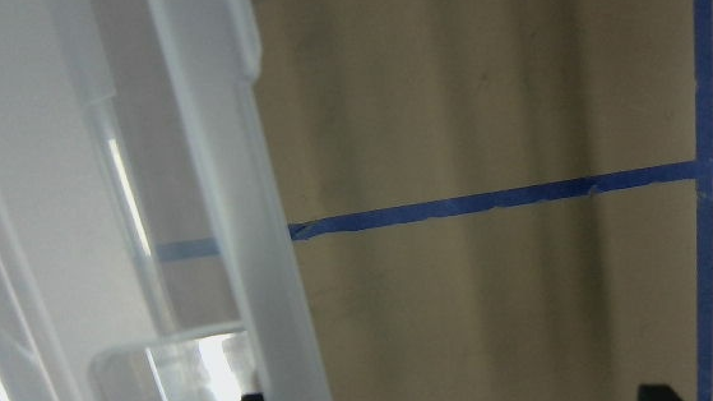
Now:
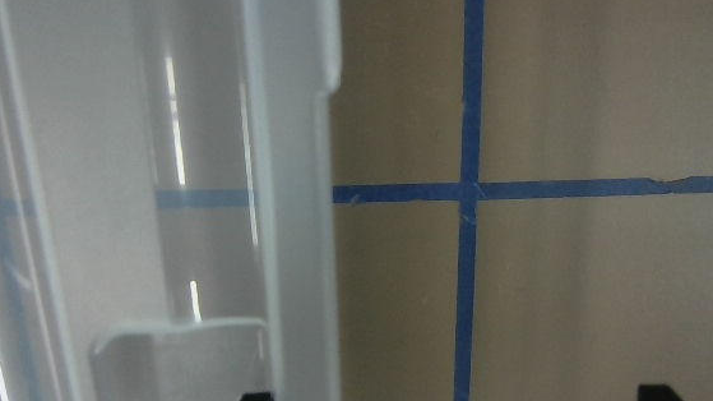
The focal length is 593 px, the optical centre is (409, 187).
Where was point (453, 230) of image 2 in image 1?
[690, 209]
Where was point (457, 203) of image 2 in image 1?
[693, 182]
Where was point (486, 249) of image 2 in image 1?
out of view
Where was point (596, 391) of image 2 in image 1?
out of view
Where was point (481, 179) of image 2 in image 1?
out of view
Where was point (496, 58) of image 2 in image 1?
out of view
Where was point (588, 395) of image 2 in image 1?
out of view
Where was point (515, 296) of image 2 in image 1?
out of view
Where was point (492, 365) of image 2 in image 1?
out of view
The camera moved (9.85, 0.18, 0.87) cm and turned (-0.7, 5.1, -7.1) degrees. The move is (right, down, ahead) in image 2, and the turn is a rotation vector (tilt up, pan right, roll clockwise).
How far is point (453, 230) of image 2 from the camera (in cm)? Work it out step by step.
Match in image 1: (690, 209)
Lens distortion: small
Corrected for the turn = (690, 209) rotated by (0.7, -5.1, 7.1) degrees = (624, 231)
Shift in x = 624 - 453 = 171 px
Pixels from centre = 624 - 409 = 215 px
Depth = (focal length * move right - pixels from centre * move ahead) / shift = (593 * 9.85 - 215 * 0.87) / 171 = (5841.05 - 187.05) / 171 = 5654 / 171 = 33.1 cm
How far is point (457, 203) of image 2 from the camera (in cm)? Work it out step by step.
Match in image 1: (693, 182)
Lens distortion: small
Corrected for the turn = (693, 182) rotated by (0.7, -5.1, 7.1) degrees = (630, 206)
Shift in x = 630 - 457 = 173 px
Pixels from centre = 630 - 409 = 221 px
Depth = (focal length * move right - pixels from centre * move ahead) / shift = (593 * 9.85 - 221 * 0.87) / 173 = (5841.05 - 192.27) / 173 = 5648.78 / 173 = 32.7 cm
